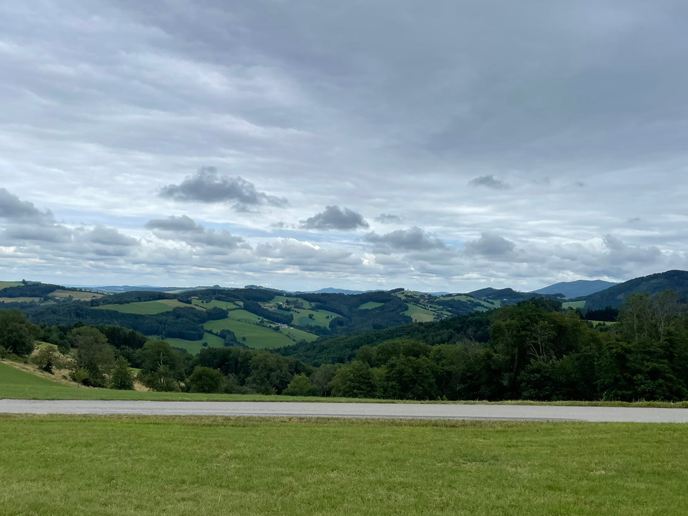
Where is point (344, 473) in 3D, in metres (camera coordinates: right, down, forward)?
(0.01, 4.60, 11.38)

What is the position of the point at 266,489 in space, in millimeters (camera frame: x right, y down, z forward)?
(-1462, 4382, 9993)

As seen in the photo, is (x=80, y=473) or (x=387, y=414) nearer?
(x=80, y=473)

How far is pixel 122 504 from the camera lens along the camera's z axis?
8428 millimetres

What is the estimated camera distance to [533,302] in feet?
233

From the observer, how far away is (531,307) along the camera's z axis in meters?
63.7

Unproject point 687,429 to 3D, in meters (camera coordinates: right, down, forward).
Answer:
(10.30, 5.21, 16.86)

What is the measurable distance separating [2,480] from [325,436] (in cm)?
885

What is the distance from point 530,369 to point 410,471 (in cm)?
4947

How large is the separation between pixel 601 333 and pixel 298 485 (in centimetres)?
5930

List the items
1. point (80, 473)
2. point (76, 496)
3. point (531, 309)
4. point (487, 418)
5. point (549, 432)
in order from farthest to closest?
point (531, 309) > point (487, 418) > point (549, 432) > point (80, 473) > point (76, 496)

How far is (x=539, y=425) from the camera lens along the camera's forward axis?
1867 cm

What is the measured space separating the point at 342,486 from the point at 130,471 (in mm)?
4534

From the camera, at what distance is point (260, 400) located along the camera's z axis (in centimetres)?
2801

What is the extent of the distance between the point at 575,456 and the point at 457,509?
18.7ft

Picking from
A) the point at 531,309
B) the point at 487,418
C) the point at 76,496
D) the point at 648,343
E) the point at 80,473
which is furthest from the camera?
the point at 531,309

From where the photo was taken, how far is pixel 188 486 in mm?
10082

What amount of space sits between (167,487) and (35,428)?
9.61 metres

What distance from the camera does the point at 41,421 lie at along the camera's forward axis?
1873cm

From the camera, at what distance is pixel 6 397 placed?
27.0 m

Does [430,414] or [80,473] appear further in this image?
[430,414]

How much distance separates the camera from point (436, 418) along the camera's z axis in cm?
2059

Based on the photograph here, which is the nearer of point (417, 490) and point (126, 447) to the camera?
point (417, 490)
